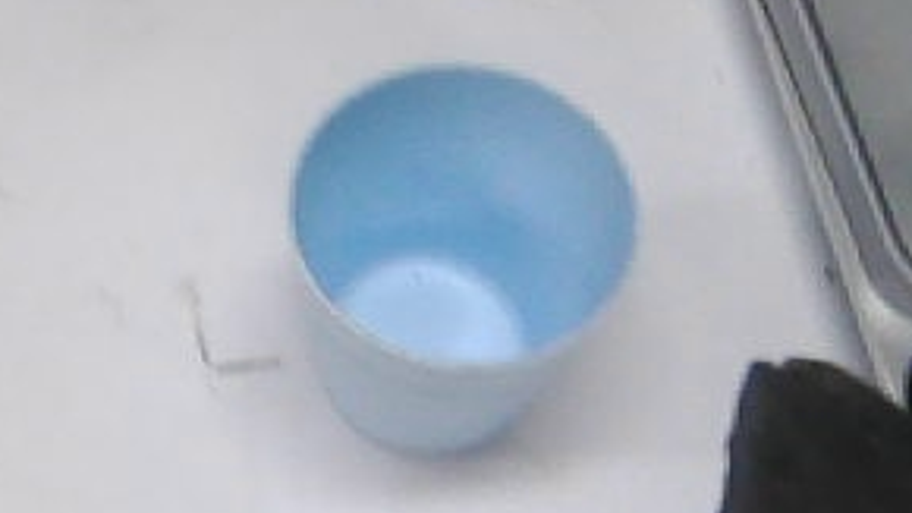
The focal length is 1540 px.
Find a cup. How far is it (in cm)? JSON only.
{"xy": [463, 206], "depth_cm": 39.2}
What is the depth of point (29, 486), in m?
0.379
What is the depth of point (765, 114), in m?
0.442
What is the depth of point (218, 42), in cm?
45.2
